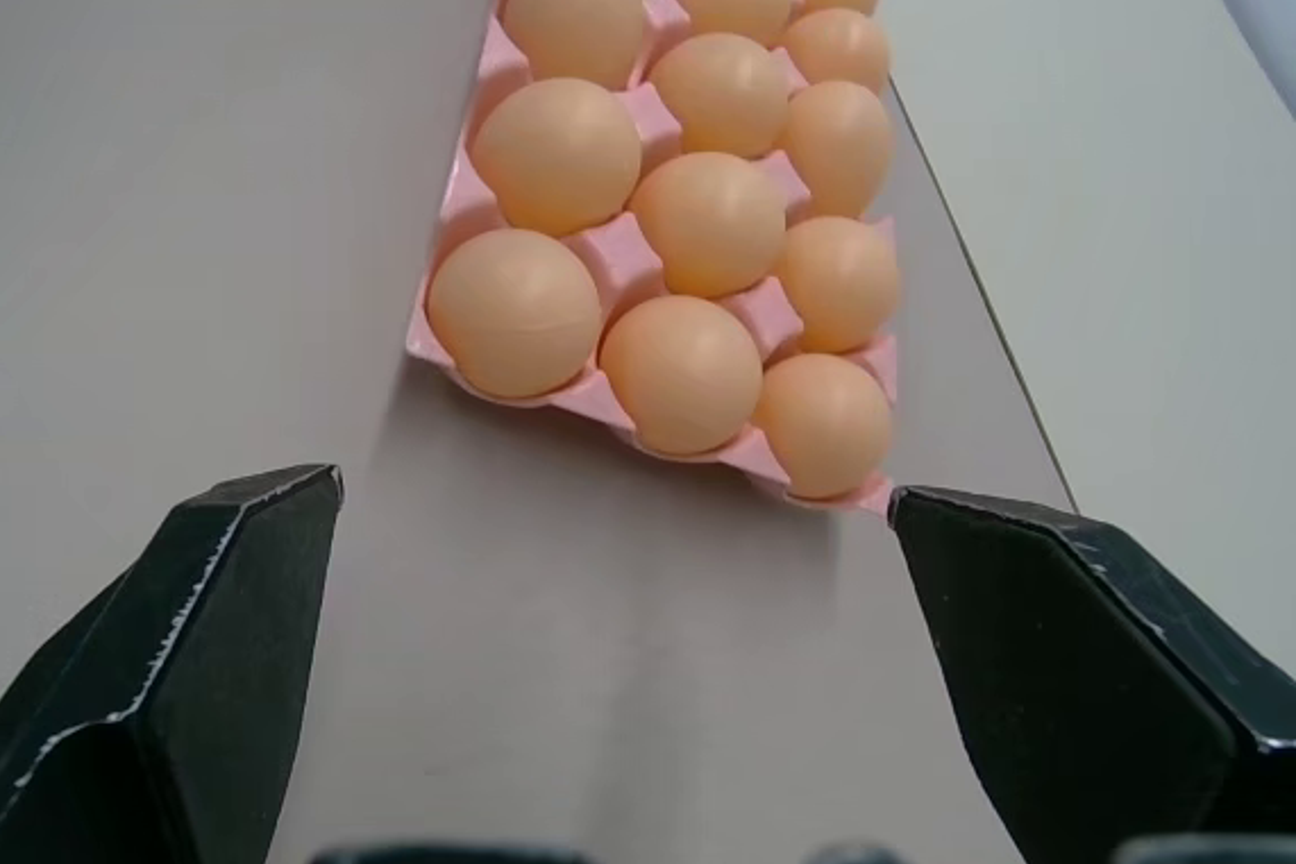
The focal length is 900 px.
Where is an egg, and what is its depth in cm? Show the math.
Position in the image: (677, 359)
Endpoints: (651, 301), (722, 443)
Span in pixels = √((722 − 651)² + (443 − 301)²) = 159 px
True span ≈ 3.9 cm
Depth = focal length × true span / span in pixels = 900 × 3.9 / 159 = 22.1 cm
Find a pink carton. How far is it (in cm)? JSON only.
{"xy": [623, 266], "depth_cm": 22.5}
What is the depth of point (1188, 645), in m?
0.062
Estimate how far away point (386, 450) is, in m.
0.212
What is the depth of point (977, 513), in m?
0.085
